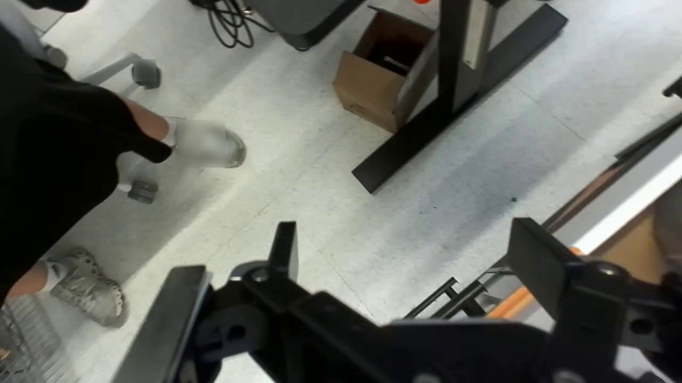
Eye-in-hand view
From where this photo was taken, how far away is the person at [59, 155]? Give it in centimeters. 85 centimeters
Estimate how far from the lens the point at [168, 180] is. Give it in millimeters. 1130 millimeters
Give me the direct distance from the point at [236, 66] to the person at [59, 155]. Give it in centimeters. 52 centimeters
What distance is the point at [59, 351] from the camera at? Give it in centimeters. 110 centimeters
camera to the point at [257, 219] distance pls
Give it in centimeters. 103 centimeters
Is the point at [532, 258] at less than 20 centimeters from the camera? yep
